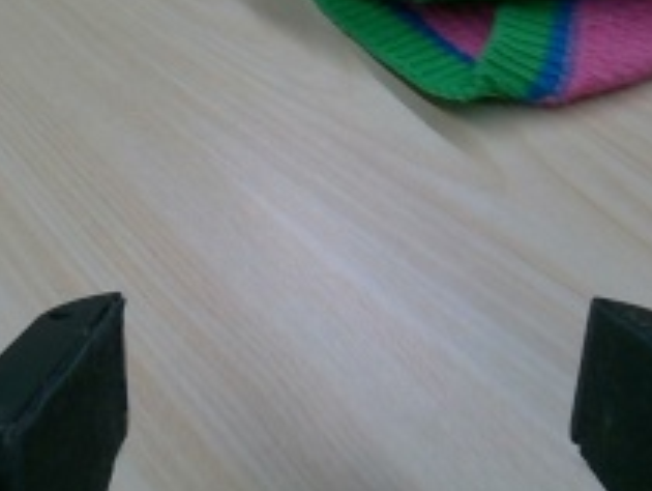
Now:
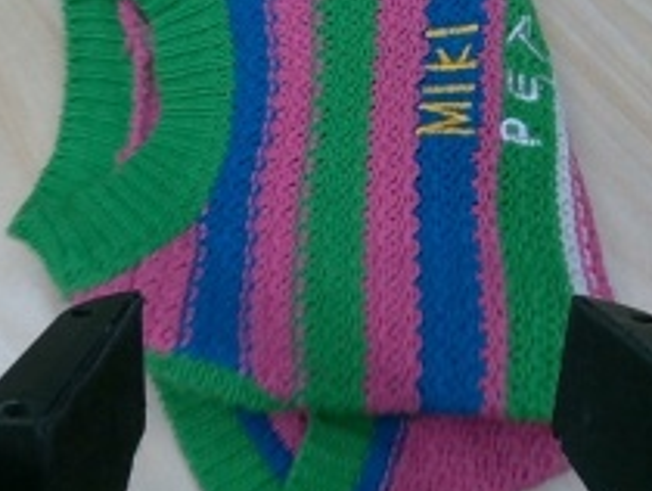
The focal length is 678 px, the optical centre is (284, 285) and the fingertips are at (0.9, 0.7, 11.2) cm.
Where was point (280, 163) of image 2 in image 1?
out of view
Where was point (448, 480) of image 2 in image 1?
[620, 52]
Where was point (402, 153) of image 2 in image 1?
out of view
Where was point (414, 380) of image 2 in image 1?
out of view
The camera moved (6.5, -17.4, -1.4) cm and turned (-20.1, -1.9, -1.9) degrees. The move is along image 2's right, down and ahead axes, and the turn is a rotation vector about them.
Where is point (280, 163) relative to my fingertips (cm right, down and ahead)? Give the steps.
In image 1: out of view, so can't triangulate
Estimated depth ≈ 18.1 cm
Right of the camera = (x − centre x) × depth ÷ focal length = (280 − 284) × 18.1 ÷ 678 = -0.1 cm
Down from the camera = (y − centre y) × depth ÷ focal length = (163 − 285) × 18.1 ÷ 678 = -3.3 cm
From the fingertips = (right, down, depth) − fingertips = (-0.1, -3.3, 18.1) − (0.9, 0.7, 11.2) = (-1.0, -4.0, 6.9) cm
Between the fingers? no
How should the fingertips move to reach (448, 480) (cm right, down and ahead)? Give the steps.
In image 1: (620, 52)
Lens distortion: small
Corrected for the turn = (620, 52) rotated by (20.1, 1.9, 1.9) degrees = (740, -258)
Shift in y = -258 − 480 = -738 px
Pixels from centre = -258 − 285 = -543 px
Depth = (focal length × move down − pixels from centre × move ahead) ÷ shift = (678 × (-17.4) − (-543) × (-1.4)) ÷ (-738) = (-11797.2 − 760.2) ÷ (-738) = -12557.4 ÷ (-738) = 17.0 cm
Right of the camera = (x − centre x) × depth ÷ focal length = (448 − 284) × 17.0 ÷ 678 = 4.1 cm
Down from the camera = (y − centre y) × depth ÷ focal length = (480 − 285) × 17.0 ÷ 678 = 4.9 cm
From the fingertips = (right, down, depth) − fingertips = (4.1, 4.9, 17.0) − (0.9, 0.7, 11.2) = (3.2, 4.2, 5.8) cm
Between the fingers? no
